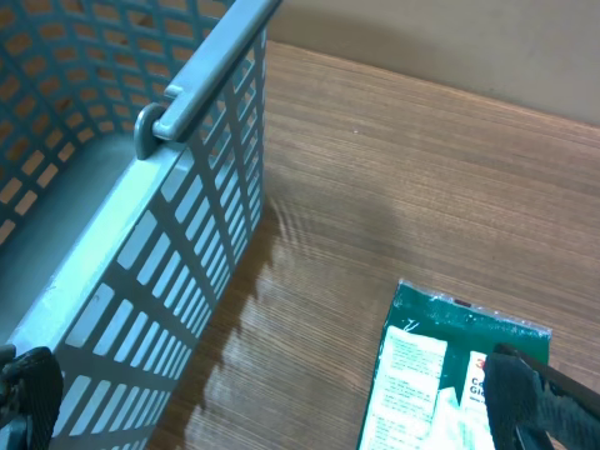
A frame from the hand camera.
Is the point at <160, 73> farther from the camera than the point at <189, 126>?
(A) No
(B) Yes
B
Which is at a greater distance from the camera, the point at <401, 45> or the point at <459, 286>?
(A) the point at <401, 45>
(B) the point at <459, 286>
A
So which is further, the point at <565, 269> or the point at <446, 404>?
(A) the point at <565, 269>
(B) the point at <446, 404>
A
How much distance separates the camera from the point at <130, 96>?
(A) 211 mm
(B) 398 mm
B
